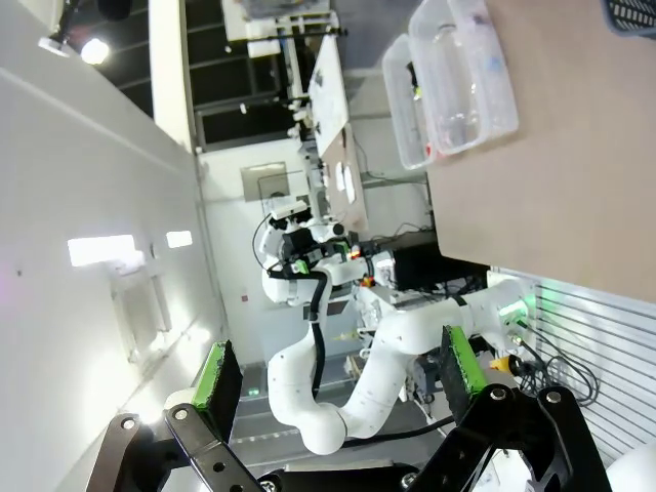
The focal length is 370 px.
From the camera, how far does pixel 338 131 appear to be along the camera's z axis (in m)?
2.179

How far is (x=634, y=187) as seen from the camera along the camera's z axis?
1.256 ft

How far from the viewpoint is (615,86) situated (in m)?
0.367

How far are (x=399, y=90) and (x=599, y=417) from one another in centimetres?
101.6

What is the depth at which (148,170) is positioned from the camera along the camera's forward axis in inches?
133.61

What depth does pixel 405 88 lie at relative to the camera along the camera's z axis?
1.000 metres

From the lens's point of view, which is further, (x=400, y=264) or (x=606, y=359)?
(x=400, y=264)

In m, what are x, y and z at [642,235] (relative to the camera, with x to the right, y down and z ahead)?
(0.434, -0.025, 0.386)

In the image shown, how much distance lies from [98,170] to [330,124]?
1.785 metres

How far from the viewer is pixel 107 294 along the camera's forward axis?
234.9 cm

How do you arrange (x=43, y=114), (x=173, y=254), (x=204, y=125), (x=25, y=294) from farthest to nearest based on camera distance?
1. (x=204, y=125)
2. (x=173, y=254)
3. (x=43, y=114)
4. (x=25, y=294)

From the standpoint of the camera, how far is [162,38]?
4.193 metres

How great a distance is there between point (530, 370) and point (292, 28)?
13.895ft

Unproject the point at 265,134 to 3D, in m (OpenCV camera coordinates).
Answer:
(-0.882, -1.678, 5.052)

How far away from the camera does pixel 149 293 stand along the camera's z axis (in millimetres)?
3062

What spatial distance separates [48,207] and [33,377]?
101.5 centimetres

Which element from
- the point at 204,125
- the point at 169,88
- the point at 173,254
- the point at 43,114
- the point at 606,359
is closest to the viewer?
the point at 606,359

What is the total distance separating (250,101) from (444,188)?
180.09 inches

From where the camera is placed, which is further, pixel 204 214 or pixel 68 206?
pixel 204 214

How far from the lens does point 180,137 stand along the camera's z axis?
4534 mm

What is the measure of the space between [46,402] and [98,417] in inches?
20.13

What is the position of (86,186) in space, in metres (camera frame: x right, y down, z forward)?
(-1.723, -0.481, 2.246)
